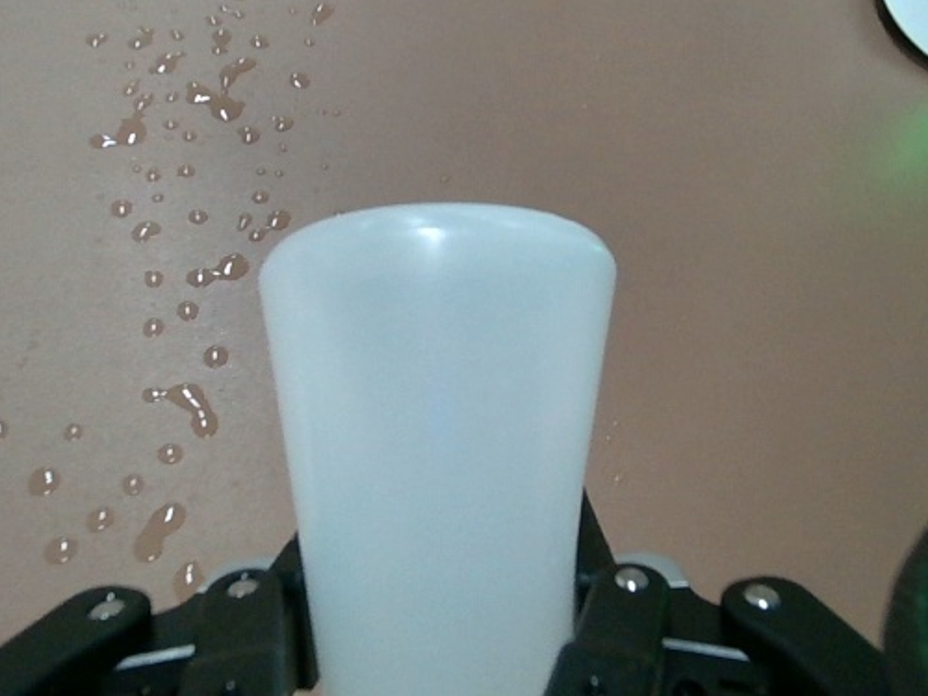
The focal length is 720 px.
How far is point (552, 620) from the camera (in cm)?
11.9
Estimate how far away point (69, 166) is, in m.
0.35
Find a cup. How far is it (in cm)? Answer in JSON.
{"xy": [438, 329], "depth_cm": 11.4}
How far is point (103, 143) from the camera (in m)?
0.36
